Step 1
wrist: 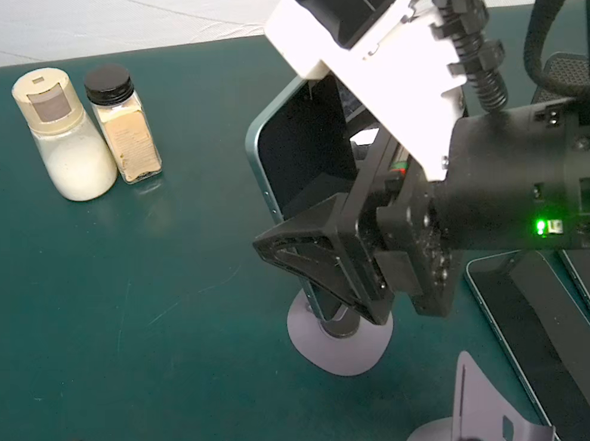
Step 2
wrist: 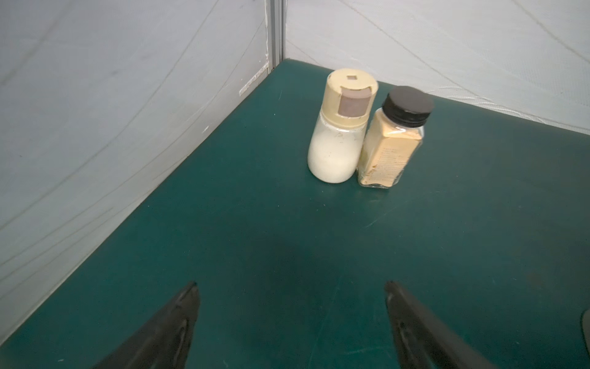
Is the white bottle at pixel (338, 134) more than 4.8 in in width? No.
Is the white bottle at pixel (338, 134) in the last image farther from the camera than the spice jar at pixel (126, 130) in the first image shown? No.
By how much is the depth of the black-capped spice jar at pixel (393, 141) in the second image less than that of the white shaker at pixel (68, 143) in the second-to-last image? 7 in.
